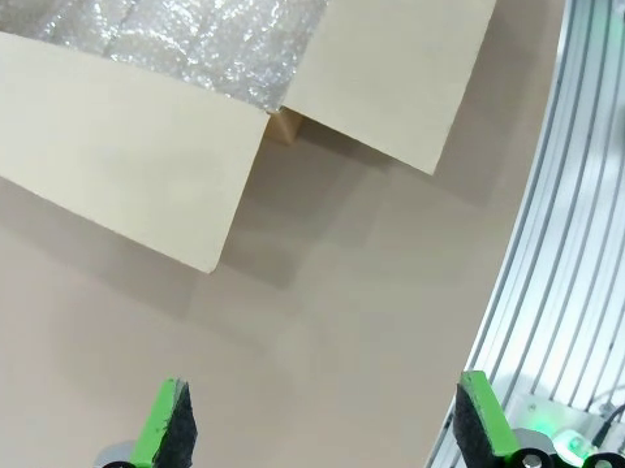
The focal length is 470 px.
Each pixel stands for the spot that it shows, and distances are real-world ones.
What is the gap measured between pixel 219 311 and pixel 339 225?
0.132 meters

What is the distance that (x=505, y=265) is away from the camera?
1.772ft

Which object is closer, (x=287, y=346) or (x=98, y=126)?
(x=98, y=126)

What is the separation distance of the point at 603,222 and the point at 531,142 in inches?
9.01

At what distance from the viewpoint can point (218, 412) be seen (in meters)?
0.407

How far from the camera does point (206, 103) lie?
0.329 metres

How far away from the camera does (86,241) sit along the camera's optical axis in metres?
0.427

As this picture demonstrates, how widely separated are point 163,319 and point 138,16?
0.309 metres

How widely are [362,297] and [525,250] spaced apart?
0.848 ft

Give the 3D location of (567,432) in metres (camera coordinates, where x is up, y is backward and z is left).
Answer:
(-0.238, -0.481, -0.310)

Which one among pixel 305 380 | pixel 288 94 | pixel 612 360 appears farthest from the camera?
pixel 612 360

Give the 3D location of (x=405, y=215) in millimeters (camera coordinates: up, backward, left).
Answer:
(17, -411, -82)

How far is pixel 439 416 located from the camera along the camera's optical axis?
394 mm

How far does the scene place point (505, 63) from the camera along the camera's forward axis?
41.6 cm

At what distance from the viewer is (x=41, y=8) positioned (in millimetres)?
432

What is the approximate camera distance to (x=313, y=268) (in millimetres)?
412

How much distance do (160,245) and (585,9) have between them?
0.659 meters

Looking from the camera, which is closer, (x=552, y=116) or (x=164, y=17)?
(x=164, y=17)

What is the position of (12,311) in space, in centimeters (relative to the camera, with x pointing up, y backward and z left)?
(-7.9, -42.7, 31.9)

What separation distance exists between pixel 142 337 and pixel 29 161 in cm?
19.2

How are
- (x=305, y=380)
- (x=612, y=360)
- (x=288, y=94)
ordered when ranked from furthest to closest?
(x=612, y=360) > (x=305, y=380) > (x=288, y=94)

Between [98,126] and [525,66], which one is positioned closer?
[98,126]

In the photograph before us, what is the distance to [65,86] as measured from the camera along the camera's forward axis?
0.345 metres
